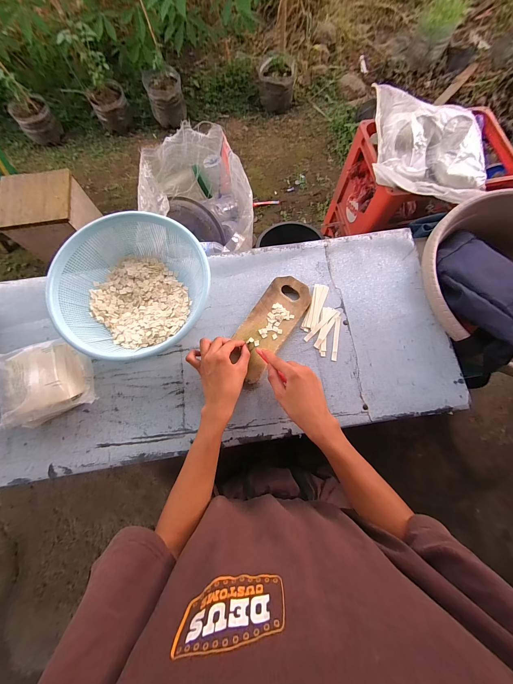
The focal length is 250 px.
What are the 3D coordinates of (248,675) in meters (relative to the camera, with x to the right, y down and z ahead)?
(-0.006, 0.221, 0.165)

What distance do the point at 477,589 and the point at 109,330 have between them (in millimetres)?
629

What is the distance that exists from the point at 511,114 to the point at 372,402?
2299 millimetres

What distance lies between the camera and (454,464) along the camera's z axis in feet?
3.752

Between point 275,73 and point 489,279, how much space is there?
6.714 feet

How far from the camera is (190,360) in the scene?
0.450 meters

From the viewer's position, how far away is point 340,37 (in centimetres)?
181.1

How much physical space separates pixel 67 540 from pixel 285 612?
1392mm

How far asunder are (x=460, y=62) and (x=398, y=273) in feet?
6.552

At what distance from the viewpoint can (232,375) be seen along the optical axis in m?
0.424

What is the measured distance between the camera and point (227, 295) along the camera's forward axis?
543mm

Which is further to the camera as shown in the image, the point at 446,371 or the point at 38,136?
the point at 38,136

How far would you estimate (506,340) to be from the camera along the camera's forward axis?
0.441m

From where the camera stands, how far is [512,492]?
1.171 meters

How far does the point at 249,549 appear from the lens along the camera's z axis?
0.914 feet

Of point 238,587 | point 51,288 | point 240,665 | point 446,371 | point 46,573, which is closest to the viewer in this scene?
point 240,665

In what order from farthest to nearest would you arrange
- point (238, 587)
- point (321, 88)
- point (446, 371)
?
point (321, 88) → point (446, 371) → point (238, 587)

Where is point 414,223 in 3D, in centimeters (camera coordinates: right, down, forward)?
(47.2, -35.4, 74.6)

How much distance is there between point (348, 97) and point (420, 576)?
2.582 metres

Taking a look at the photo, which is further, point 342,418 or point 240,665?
point 342,418

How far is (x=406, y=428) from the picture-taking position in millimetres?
1166

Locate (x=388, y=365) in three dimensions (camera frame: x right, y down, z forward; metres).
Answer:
(0.265, 0.047, 0.500)
